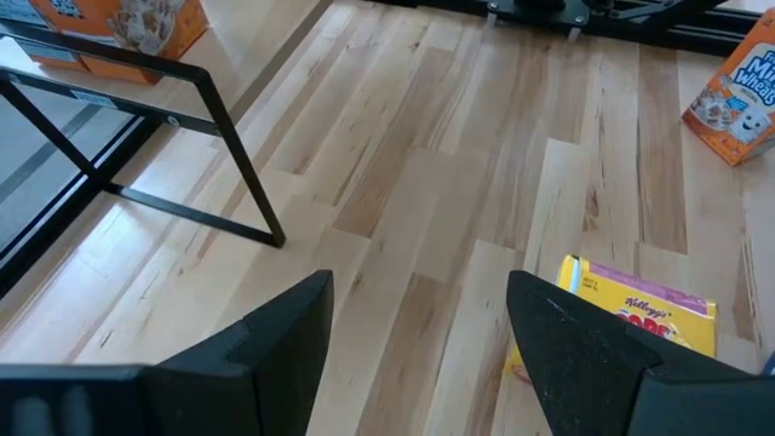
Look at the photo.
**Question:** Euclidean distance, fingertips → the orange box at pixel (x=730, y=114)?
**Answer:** 43.1 centimetres

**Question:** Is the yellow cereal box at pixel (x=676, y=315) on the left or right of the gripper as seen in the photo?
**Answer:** right

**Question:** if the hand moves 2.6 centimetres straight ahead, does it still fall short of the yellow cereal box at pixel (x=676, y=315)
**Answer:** yes

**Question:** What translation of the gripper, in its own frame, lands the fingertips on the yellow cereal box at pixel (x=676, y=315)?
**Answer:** right 12.4 centimetres, down 4.8 centimetres and forward 6.0 centimetres

